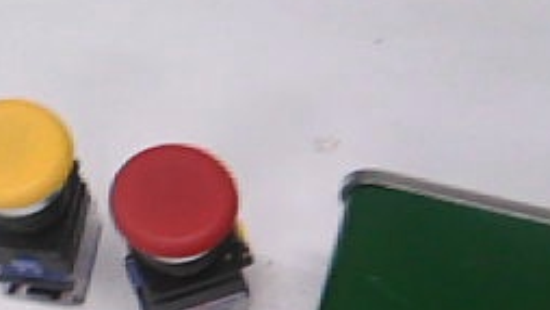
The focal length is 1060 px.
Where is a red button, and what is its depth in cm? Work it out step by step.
Location: (176, 202)
Endpoints: (111, 201), (237, 201)
Apparent span = 237 − 111 = 126 px
Physical span ≈ 3.7 cm
Depth = focal length × physical span / apparent span = 1060 × 3.7 / 126 = 31.1 cm
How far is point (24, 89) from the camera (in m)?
0.415
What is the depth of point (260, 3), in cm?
43.5
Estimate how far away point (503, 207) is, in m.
0.319
